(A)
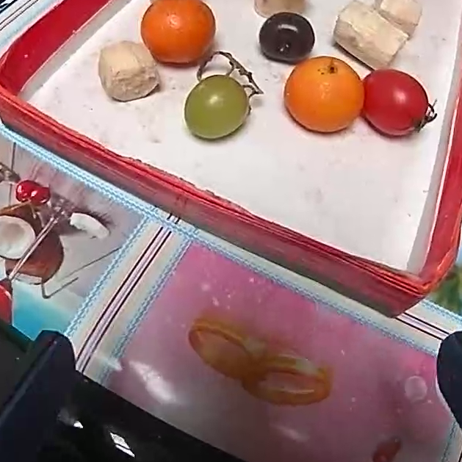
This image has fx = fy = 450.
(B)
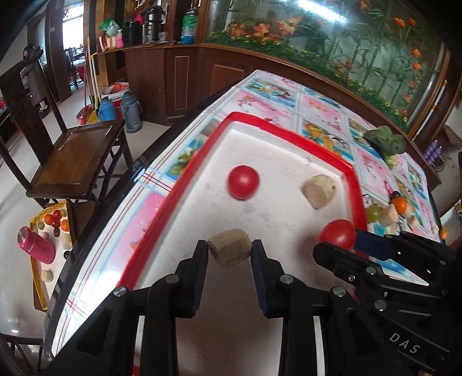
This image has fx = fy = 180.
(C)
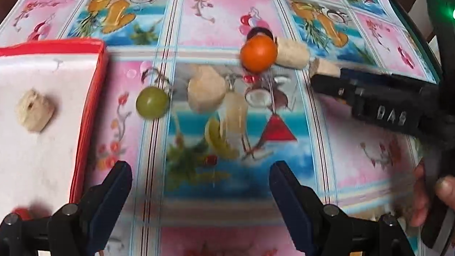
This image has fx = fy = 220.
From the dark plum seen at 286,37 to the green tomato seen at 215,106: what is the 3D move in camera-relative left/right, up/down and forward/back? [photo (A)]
Left by 1.2 in, then down by 1.6 in, then back by 1.2 in.
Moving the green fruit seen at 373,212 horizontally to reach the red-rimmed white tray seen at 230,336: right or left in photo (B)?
Left.
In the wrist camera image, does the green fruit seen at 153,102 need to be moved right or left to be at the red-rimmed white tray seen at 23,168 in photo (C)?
Left.
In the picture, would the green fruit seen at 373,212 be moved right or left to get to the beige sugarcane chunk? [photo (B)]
Left.
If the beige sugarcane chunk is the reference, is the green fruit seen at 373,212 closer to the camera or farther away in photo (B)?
Farther.
